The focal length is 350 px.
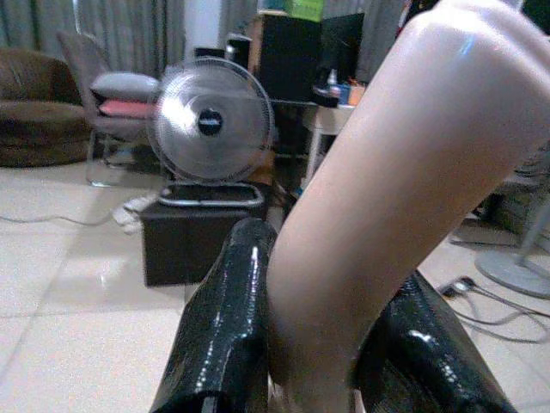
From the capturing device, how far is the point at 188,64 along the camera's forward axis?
3.669 feet

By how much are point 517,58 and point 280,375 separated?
0.251 ft

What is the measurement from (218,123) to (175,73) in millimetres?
211

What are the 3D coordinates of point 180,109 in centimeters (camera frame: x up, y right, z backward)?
(30.7, -30.8, -112.3)

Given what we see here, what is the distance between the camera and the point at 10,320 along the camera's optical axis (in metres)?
1.015

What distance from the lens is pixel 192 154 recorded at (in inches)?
45.25

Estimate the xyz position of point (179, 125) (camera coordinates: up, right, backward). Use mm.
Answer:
(257, -312, -1127)

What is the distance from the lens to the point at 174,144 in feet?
3.713

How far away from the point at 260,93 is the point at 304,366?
1.154 meters

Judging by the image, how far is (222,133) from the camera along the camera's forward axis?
1152mm

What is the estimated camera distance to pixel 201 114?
1.129m

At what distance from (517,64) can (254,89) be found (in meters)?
1.139

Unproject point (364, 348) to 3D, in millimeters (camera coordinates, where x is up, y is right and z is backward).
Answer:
(-26, 16, -62)

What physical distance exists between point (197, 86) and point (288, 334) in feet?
3.821

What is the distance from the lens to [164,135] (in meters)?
1.123

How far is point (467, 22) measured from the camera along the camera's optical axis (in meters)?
0.066

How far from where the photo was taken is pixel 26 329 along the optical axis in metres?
0.993
